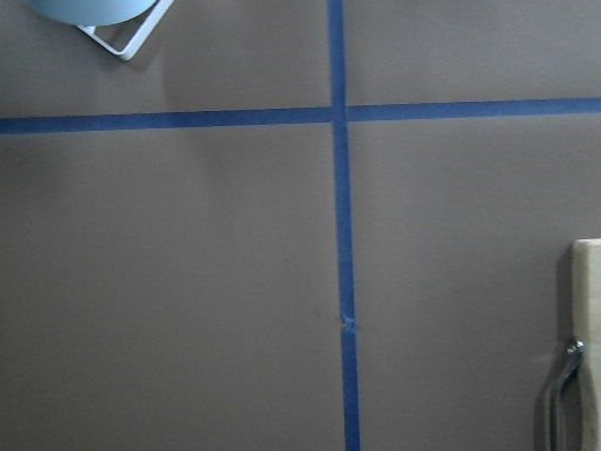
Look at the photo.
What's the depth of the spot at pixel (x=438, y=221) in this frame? about 34.7 cm
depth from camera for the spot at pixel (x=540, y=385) about 35.3 cm
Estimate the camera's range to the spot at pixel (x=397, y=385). about 34.9 cm
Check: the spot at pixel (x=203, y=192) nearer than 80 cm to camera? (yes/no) yes
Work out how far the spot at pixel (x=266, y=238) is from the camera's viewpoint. about 34.2 cm
